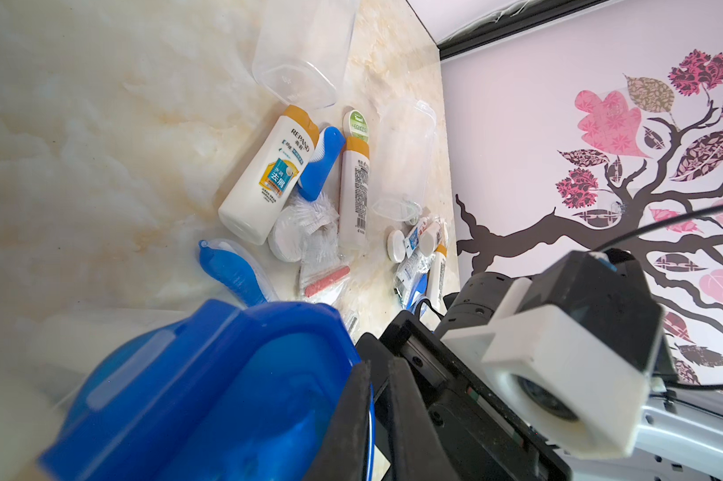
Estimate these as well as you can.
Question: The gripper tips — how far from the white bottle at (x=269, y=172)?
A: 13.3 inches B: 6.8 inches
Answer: B

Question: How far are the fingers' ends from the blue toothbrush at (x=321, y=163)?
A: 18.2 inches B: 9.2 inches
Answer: B

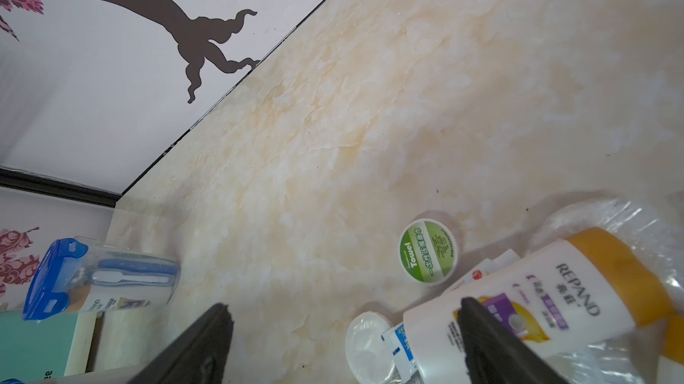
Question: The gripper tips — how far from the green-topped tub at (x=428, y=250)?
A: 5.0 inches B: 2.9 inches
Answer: A

